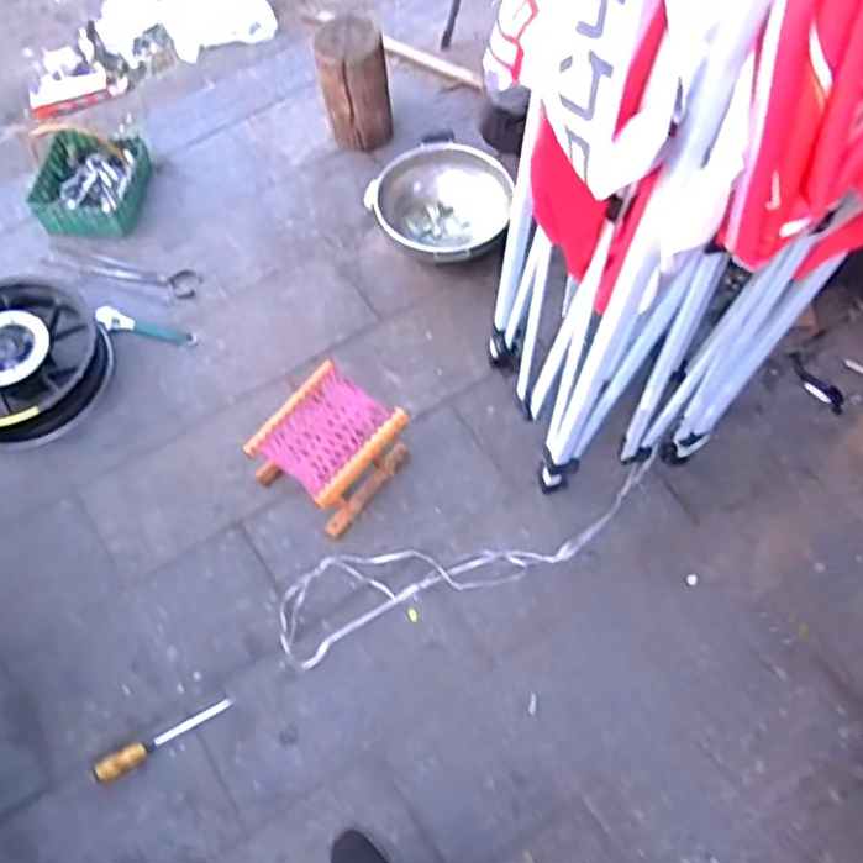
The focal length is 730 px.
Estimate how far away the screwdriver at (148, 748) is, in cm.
154.4
